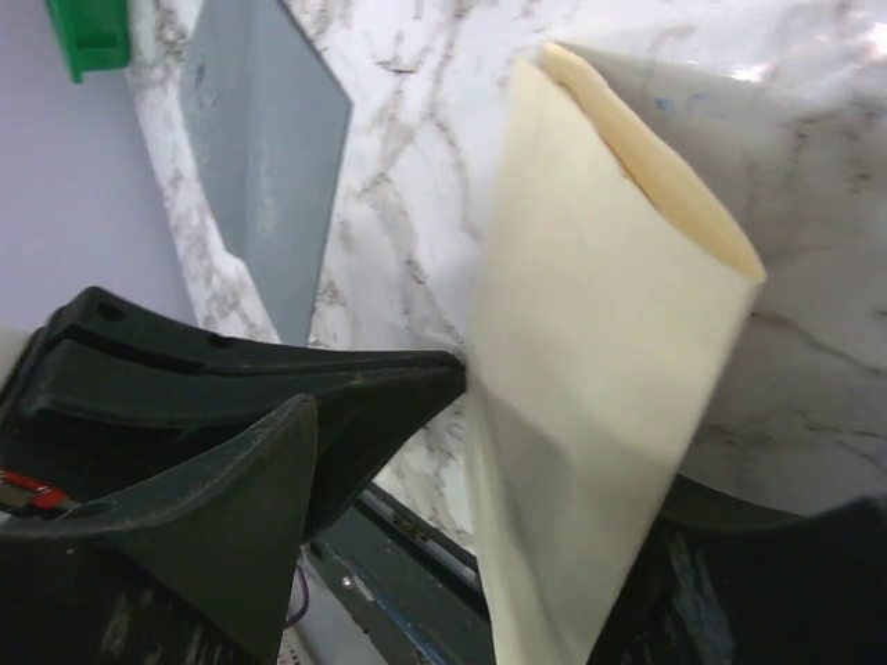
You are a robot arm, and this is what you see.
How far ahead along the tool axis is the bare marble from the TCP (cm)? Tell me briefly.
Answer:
Looks like 0.9 centimetres.
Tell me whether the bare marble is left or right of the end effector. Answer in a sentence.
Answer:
Pretty sure it's right.
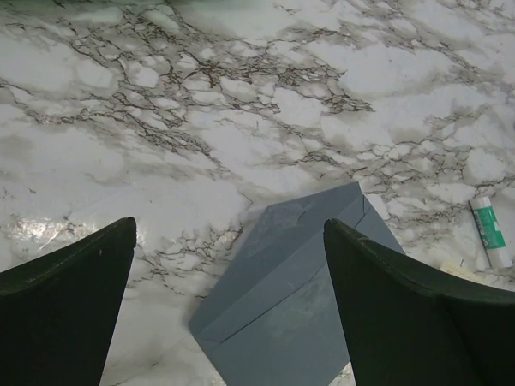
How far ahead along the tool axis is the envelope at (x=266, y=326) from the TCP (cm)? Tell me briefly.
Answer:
Looks like 1.1 centimetres.
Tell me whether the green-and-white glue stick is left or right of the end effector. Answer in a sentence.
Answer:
Pretty sure it's right.
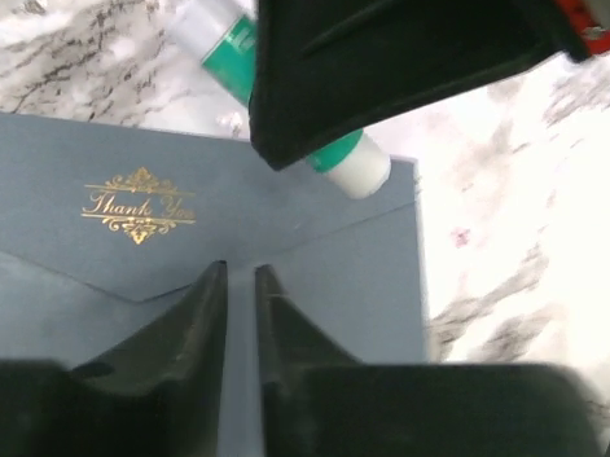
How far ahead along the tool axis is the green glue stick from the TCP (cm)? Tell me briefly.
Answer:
Looks like 3.7 centimetres.
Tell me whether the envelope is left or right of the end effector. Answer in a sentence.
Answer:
Pretty sure it's left.
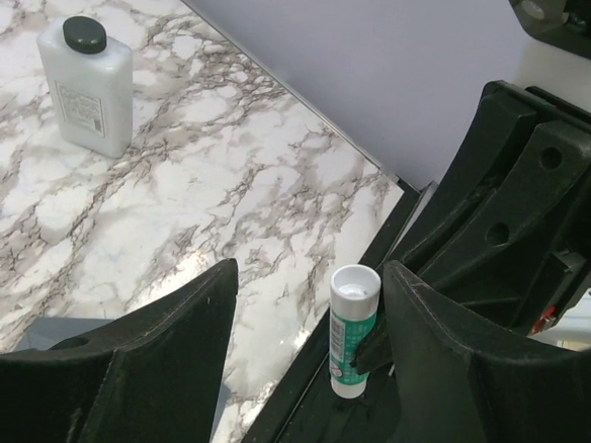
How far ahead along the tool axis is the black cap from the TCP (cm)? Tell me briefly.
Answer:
Looks like 28.9 centimetres.
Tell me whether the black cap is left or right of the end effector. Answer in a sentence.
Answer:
Pretty sure it's left.
